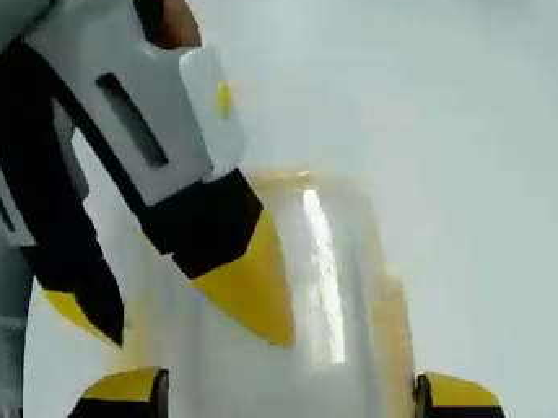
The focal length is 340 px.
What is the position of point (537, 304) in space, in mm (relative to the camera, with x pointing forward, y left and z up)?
(177, -175, -66)

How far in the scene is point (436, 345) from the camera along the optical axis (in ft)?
0.592

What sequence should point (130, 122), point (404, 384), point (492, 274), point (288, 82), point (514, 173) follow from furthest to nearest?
1. point (288, 82)
2. point (514, 173)
3. point (492, 274)
4. point (404, 384)
5. point (130, 122)

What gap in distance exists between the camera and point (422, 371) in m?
0.174

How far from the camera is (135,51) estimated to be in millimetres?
63

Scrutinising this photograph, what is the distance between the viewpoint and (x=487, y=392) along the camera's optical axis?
7.5 cm

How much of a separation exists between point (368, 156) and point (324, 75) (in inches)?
4.05

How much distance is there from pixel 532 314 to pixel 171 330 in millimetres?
242

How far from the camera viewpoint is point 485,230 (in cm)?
21.0

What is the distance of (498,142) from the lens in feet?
0.795

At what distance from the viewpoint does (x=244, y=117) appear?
287mm

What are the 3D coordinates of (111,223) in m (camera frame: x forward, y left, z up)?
(0.255, 0.136, -0.012)

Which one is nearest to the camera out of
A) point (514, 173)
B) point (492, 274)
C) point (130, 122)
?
point (130, 122)

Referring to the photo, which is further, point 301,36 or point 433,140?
point 301,36

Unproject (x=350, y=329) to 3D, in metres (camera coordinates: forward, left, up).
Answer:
(0.194, -0.043, -0.072)

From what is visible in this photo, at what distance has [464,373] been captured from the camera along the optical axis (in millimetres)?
169

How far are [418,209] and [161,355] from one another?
7.87 inches

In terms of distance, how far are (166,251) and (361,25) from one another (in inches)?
13.99

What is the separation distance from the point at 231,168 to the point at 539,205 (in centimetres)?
24.8

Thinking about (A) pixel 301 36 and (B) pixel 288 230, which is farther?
(A) pixel 301 36

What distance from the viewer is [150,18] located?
0.066 m

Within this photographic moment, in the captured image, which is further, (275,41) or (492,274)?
(275,41)

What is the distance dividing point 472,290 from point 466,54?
0.254 meters
